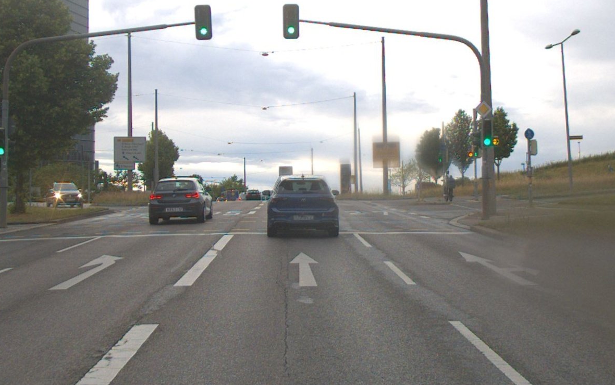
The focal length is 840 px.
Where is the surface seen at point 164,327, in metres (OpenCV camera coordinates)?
(-1.40, 1.26, 8.28)

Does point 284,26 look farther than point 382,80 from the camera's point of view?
No

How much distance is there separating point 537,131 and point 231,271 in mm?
24796

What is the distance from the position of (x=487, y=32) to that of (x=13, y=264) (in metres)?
21.4

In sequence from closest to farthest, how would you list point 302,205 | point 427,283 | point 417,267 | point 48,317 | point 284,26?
1. point 48,317
2. point 427,283
3. point 417,267
4. point 302,205
5. point 284,26

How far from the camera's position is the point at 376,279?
1222cm

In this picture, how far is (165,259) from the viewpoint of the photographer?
15455mm

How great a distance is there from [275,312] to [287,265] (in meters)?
4.84

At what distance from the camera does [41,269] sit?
14.4 metres

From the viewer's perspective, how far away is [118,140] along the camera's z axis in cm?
6151

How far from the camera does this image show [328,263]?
47.6 feet

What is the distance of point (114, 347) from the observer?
7499 mm

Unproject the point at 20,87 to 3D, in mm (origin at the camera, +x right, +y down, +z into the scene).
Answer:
(-11076, -3847, 32353)

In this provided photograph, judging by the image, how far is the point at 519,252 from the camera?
53.6 feet

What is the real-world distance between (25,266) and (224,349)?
27.7 feet

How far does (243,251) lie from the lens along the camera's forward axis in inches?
666

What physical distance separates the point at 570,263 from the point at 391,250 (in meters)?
3.84

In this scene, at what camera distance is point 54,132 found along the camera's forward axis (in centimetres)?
3392

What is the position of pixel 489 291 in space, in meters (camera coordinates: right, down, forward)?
(2.38, 1.23, 11.02)

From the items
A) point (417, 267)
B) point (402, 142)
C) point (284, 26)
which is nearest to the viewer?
point (417, 267)

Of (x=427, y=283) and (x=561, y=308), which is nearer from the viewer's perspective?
(x=561, y=308)

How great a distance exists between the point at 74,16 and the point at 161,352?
30601 mm

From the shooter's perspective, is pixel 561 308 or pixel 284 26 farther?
pixel 284 26
